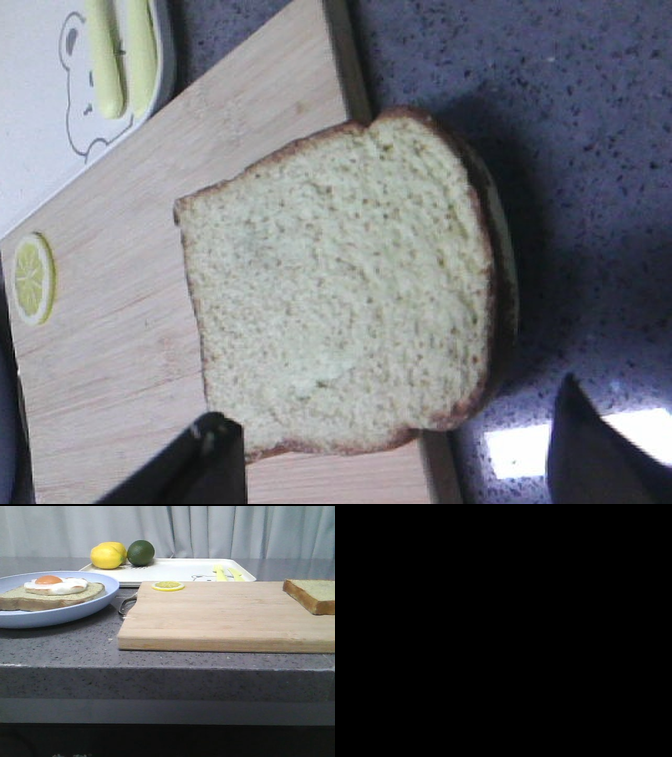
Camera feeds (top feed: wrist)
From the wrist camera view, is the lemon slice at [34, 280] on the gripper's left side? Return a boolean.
True
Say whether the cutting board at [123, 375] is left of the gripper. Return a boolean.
True
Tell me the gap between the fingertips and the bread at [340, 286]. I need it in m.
0.098 m.
